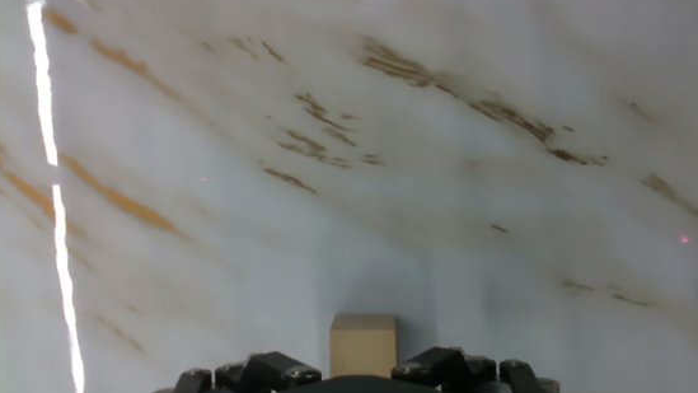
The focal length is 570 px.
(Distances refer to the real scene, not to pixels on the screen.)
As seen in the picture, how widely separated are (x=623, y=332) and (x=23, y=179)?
0.31 meters

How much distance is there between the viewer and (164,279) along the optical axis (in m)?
0.29

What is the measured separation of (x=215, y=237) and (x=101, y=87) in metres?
0.09

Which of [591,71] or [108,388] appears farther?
[108,388]

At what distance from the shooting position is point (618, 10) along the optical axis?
0.887 feet

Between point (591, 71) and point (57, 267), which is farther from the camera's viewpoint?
point (57, 267)

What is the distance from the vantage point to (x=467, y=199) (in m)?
0.28

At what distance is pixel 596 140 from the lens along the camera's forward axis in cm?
27.4

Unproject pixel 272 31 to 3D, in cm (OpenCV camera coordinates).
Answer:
(-3.7, -8.1, 28.3)

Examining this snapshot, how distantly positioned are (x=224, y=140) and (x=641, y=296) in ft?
0.71

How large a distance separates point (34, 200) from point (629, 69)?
0.30 metres

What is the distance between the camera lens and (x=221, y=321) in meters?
0.29

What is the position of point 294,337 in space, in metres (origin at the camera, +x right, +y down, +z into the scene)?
(-0.027, 0.071, 0.288)

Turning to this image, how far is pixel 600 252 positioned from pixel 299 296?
149mm

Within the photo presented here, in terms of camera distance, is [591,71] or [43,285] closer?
[591,71]

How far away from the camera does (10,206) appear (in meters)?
0.30

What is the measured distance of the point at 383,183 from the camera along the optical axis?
0.28m

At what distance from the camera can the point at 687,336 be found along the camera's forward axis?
0.27 m

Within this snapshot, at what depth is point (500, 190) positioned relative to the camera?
27.8 cm

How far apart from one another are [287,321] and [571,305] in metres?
0.14

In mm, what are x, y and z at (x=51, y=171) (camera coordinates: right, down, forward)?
(-149, -13, 293)
